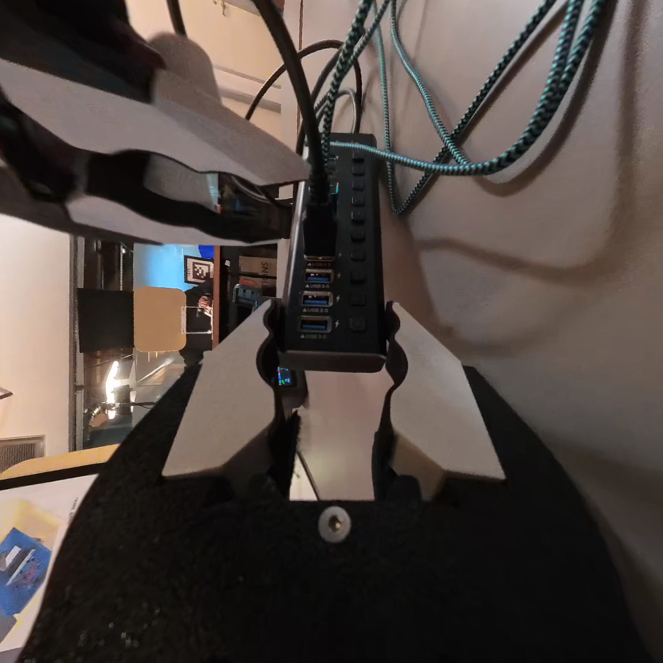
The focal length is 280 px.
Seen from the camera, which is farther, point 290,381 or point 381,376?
point 290,381

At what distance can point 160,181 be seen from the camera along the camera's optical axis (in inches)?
5.67

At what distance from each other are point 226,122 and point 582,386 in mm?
150

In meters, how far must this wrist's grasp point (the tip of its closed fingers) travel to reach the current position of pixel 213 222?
0.08

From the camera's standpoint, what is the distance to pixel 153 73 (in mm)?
89

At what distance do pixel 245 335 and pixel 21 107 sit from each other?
9.9 cm

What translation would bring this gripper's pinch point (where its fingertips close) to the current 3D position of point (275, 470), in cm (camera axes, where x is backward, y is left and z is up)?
(-4.1, 3.9, -11.1)

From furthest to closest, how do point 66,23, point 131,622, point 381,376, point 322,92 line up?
point 322,92, point 381,376, point 66,23, point 131,622

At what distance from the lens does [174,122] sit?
0.311 ft

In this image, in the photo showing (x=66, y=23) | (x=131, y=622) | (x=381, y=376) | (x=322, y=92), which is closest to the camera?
(x=131, y=622)

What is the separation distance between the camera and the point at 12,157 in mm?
102

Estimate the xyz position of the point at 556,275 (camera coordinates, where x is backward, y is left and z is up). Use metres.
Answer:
(-0.093, -0.075, 0.019)

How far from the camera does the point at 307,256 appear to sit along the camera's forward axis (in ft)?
0.47

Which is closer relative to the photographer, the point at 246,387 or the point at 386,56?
the point at 246,387

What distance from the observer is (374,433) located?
201 millimetres

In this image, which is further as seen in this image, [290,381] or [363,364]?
[290,381]

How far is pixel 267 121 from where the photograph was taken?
3.81 meters

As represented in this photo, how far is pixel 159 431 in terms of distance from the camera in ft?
0.23

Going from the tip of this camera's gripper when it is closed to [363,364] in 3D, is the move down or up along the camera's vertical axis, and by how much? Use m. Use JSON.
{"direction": "down", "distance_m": 0.030}

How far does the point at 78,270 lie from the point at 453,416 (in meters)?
4.29

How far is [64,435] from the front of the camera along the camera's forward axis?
10.070ft

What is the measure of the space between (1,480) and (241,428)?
486 mm

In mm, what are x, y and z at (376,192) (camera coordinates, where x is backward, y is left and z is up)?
(-165, -27, 82)

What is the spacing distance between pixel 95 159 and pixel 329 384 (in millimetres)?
236

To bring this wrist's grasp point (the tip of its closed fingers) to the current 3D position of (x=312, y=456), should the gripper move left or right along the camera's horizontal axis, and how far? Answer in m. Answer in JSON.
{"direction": "left", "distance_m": 0.023}

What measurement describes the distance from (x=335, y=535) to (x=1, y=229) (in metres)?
4.52

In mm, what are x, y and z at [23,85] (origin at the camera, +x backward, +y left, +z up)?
(-83, 92, 73)
